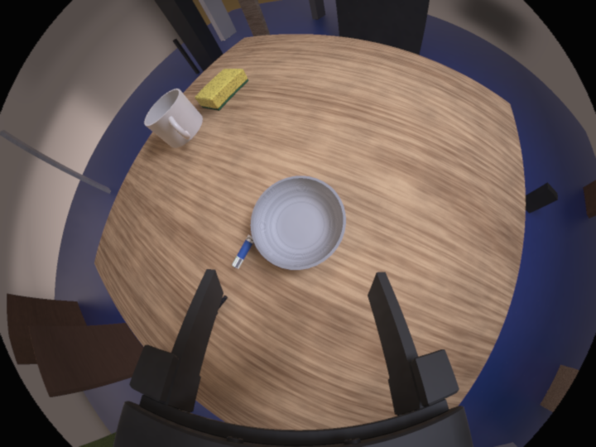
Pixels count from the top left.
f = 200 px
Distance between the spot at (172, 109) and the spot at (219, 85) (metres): 0.11
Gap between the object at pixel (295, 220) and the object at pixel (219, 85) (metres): 0.24
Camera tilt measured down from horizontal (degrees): 72
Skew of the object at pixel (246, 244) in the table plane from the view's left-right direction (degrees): 60
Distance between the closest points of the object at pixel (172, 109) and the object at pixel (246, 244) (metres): 0.21
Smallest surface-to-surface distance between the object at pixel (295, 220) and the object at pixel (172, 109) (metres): 0.19
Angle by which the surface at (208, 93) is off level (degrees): 1
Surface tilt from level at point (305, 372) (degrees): 0
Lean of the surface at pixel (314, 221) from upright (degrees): 90
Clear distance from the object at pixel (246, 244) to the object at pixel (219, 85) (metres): 0.27
